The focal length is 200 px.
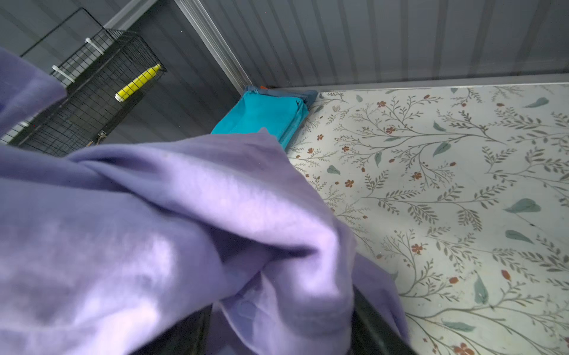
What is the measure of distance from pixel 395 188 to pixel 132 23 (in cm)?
73.2

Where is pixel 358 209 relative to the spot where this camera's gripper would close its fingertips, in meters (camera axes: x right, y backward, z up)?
(0.141, -0.243, -0.007)

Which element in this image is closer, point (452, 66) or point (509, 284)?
point (509, 284)

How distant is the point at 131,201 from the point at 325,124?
441 millimetres

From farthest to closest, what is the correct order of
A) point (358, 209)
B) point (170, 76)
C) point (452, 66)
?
1. point (170, 76)
2. point (452, 66)
3. point (358, 209)

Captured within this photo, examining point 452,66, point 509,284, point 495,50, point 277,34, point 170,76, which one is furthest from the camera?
point 170,76

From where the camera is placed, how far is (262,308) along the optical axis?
6.7 centimetres

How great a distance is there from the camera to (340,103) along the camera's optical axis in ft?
1.51

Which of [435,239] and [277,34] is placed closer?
[435,239]

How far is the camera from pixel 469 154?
29.9 cm

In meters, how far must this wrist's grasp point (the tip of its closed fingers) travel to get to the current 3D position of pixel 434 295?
0.27

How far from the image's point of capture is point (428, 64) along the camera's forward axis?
1.431 feet

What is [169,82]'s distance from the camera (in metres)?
0.64

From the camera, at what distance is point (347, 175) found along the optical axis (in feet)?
1.23

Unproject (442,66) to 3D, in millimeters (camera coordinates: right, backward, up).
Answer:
(359, -428, 215)

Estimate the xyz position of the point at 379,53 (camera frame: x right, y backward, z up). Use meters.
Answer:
(0.246, -0.468, 0.263)

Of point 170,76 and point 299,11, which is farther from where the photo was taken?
point 170,76

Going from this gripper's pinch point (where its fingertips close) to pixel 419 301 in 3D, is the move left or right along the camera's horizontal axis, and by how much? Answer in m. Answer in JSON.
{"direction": "right", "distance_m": 0.184}

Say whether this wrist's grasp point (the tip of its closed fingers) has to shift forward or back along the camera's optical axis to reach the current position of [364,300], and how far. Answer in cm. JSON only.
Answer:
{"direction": "back", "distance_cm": 2.9}

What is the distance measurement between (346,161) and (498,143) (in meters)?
0.21

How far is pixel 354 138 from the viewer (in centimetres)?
40.4

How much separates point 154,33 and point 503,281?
87.0cm

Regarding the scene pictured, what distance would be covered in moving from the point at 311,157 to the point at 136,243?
400 millimetres

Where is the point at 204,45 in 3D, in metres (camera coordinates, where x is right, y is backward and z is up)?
(-0.248, -0.705, 0.423)

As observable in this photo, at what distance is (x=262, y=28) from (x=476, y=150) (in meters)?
0.56

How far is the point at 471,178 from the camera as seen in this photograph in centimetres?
28.4

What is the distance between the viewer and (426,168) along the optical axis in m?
0.32
